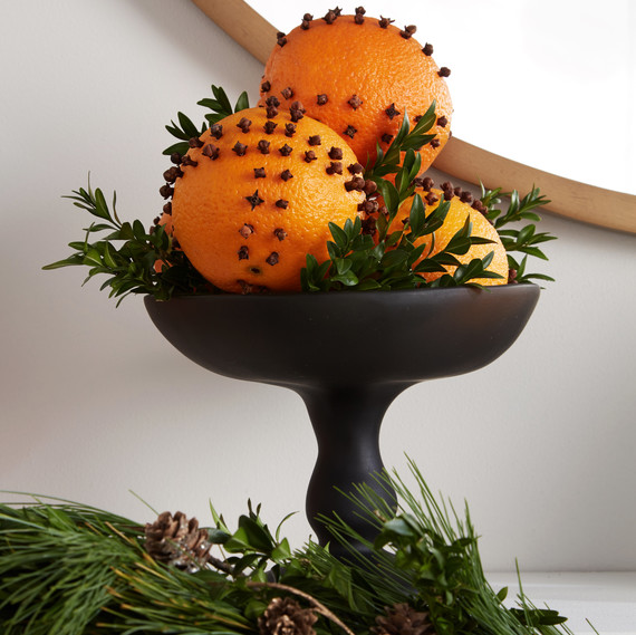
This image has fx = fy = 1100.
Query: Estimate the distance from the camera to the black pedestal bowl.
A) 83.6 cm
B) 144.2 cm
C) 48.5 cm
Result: C) 48.5 cm
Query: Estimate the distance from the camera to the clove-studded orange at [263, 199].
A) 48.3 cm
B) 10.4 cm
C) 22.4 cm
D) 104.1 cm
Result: A) 48.3 cm
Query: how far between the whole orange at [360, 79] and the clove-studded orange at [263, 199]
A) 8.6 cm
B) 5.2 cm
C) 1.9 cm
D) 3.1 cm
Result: A) 8.6 cm
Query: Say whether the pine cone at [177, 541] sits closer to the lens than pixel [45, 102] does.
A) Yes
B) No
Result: A) Yes
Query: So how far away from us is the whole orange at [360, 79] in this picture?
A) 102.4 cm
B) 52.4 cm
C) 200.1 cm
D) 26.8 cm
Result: B) 52.4 cm
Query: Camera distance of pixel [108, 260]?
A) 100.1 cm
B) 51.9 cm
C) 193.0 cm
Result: B) 51.9 cm
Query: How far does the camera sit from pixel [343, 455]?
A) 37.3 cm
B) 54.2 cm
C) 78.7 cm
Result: B) 54.2 cm
